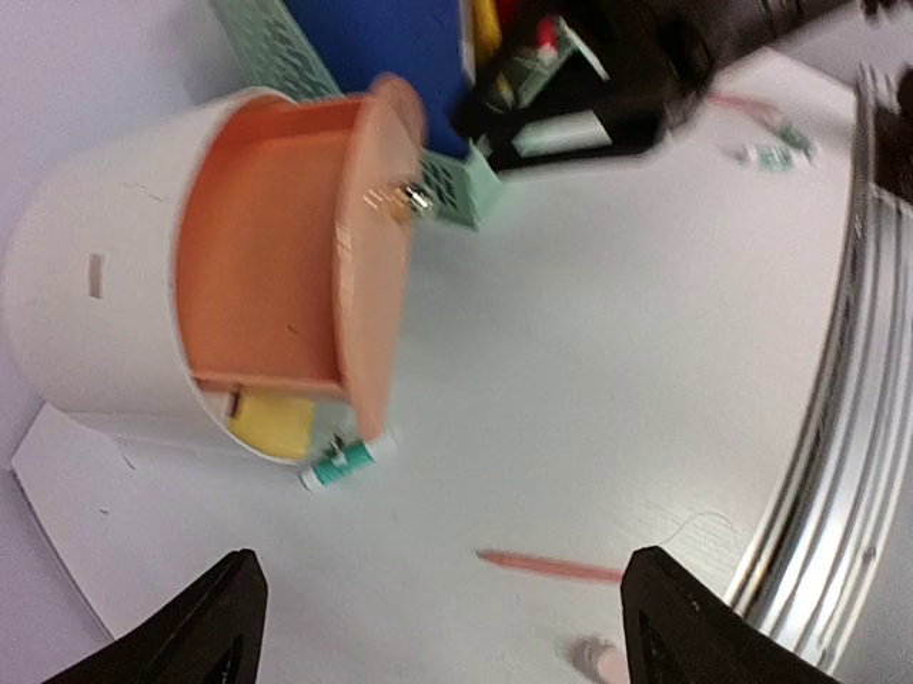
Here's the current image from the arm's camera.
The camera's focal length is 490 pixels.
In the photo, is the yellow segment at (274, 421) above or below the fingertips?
above

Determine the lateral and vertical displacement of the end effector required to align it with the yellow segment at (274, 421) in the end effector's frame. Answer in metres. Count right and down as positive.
[-0.094, 0.067]

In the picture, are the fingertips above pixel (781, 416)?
no

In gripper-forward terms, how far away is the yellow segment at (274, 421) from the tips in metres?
0.151

